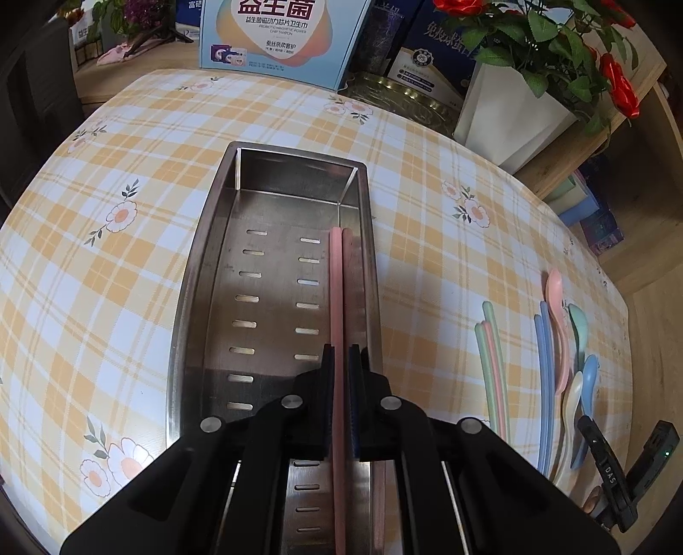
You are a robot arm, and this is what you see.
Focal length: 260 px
Of the steel tray near (188, 308) and the pink chopstick near (337, 299), which sits deeper in the scene? Answer: the pink chopstick
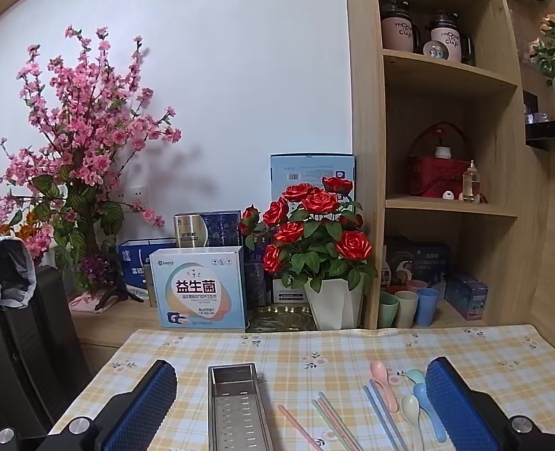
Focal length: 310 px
Of the steel utensil tray near (241, 427) and the spot at (51, 356), which sits deeper in the scene? Answer: the spot at (51, 356)
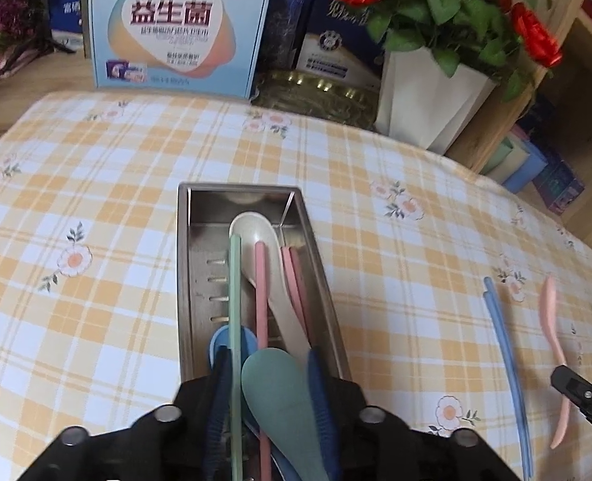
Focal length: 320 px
Of the metal tray near (187, 291) and the spot at (313, 443), which sits deeper in the scene? Answer: the metal tray near (187, 291)
